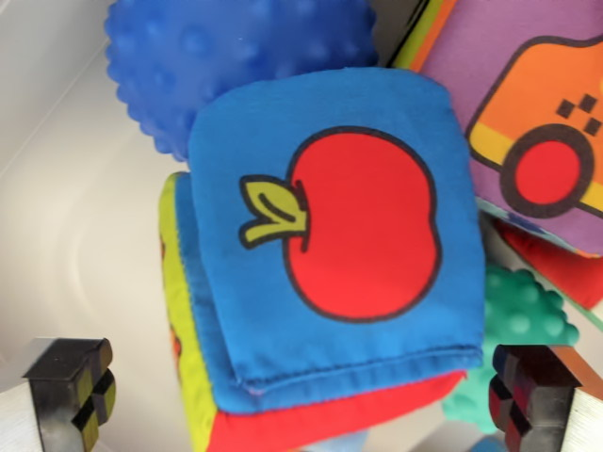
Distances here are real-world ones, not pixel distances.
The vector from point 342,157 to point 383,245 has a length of 1.0 inches.
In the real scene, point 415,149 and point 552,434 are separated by 2.7 inches, point to point.
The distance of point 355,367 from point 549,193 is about 2.9 inches.
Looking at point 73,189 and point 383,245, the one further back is point 73,189.
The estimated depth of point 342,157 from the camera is 4.7 inches.
